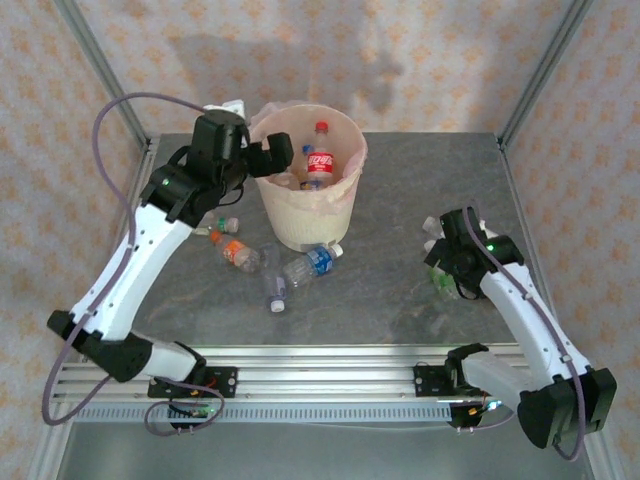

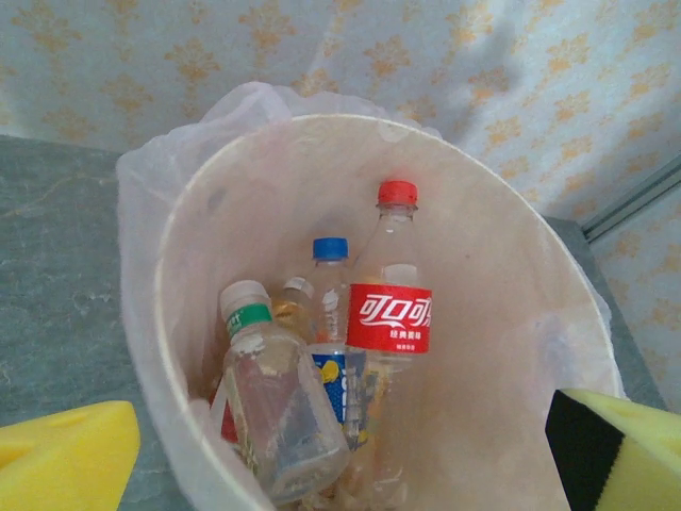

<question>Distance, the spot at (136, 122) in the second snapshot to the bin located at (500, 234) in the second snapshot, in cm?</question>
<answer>46.1 cm</answer>
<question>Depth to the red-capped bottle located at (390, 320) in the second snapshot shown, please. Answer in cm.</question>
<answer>28.8 cm</answer>
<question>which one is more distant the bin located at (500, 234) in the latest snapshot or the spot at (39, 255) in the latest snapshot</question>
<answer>the spot at (39, 255) in the latest snapshot</answer>
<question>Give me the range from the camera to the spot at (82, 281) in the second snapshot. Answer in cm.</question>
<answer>46.0 cm</answer>
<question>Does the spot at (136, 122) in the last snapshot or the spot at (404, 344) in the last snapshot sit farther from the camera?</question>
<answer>the spot at (136, 122) in the last snapshot</answer>
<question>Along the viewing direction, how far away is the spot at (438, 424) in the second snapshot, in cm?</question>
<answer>34.0 cm</answer>
